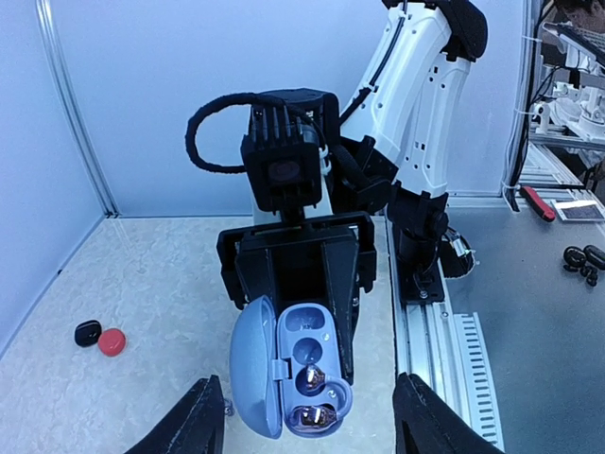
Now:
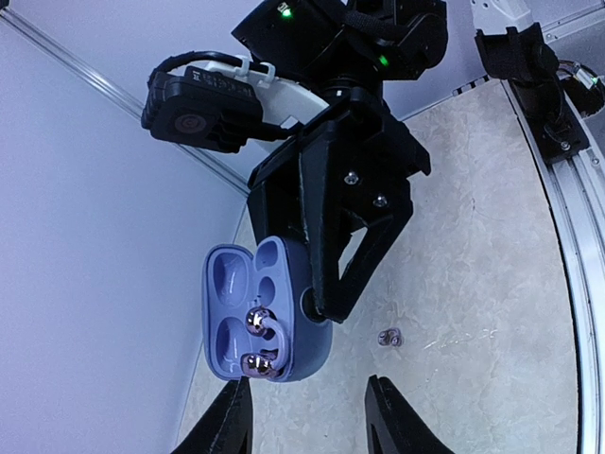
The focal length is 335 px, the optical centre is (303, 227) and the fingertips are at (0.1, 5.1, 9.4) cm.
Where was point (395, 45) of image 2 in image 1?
[355, 191]
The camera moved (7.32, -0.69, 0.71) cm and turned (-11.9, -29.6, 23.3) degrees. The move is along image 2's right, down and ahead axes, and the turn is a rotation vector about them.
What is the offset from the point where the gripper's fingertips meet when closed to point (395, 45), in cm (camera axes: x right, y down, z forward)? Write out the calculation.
In image 1: (355, 191)
Lens distortion: too large to triangulate
Depth: about 20.1 cm
Right of the camera: about 6.3 cm
Down from the camera: about -12.5 cm
From the fingertips = (right, down, depth) - fingertips = (6.3, -12.5, 20.1) - (0.1, 5.1, 9.4) = (6.2, -17.6, 10.7) cm
Is that point where the fingertips would close? no
